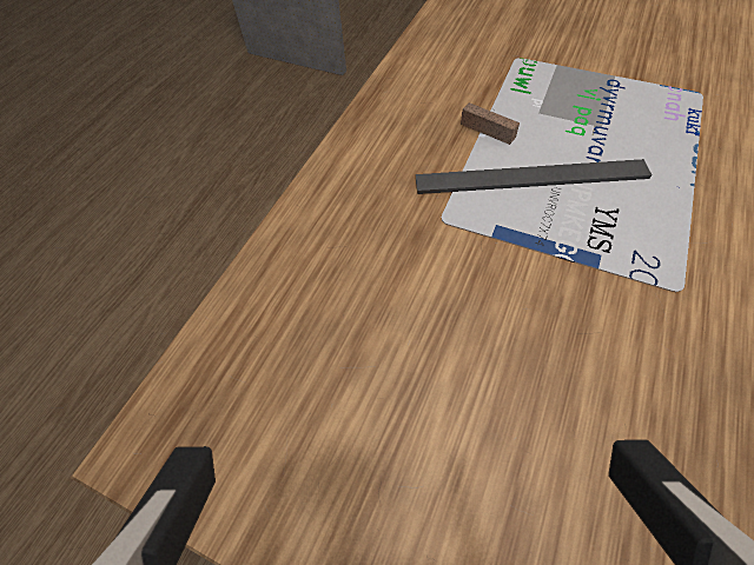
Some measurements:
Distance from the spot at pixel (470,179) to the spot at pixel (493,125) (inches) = 2.9
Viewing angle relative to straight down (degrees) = 32
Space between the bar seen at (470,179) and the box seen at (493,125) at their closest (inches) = 1.5
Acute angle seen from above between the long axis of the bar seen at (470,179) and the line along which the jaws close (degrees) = 2
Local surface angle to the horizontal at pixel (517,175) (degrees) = 0
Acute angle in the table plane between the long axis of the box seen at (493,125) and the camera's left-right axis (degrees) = 37
